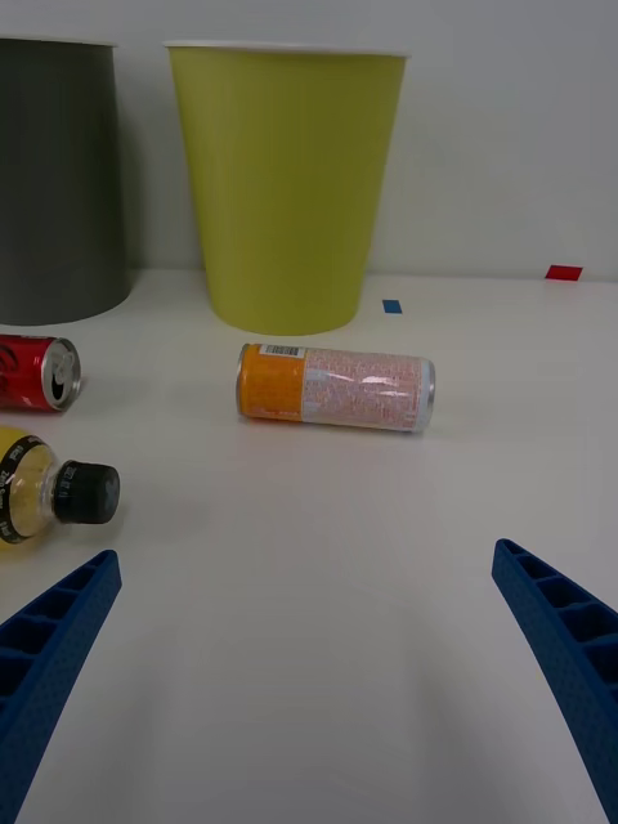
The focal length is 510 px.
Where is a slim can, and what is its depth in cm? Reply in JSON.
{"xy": [334, 385], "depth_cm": 33.7}
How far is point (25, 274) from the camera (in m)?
0.451
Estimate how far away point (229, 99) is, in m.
0.366
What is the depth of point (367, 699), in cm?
21.0
